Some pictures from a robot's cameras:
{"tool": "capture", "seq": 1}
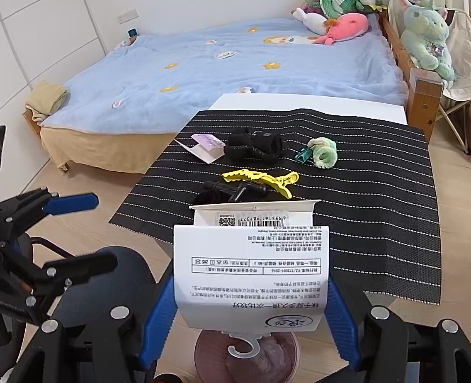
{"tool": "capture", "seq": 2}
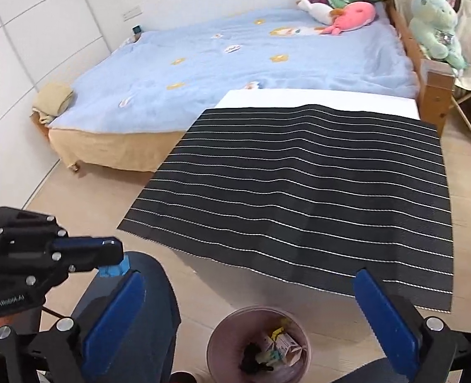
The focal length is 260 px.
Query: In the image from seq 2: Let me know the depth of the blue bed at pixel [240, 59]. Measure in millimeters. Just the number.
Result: 879
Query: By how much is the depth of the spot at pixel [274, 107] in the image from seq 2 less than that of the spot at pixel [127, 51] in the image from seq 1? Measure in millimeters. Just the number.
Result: 1083
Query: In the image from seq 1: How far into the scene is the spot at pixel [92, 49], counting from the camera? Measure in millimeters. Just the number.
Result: 1887
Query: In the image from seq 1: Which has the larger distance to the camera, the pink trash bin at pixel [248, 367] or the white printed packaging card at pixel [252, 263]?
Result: pink trash bin
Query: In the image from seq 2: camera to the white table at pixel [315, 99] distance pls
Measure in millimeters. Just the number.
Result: 432
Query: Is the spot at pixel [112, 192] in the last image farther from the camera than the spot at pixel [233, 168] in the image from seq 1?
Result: yep
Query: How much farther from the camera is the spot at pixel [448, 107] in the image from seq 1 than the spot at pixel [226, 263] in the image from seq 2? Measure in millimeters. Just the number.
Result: 557
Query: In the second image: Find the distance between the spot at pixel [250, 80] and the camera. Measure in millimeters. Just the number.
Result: 690
